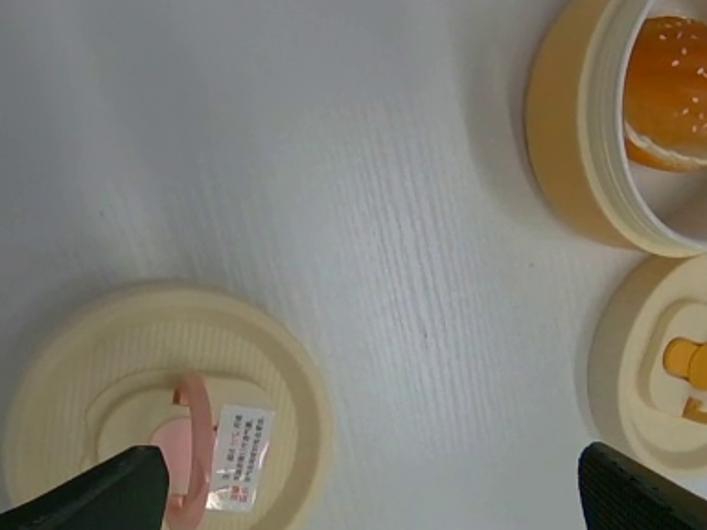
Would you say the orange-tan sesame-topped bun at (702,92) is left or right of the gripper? Right, I think.
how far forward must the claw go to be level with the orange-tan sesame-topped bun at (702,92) Estimated 7 in.
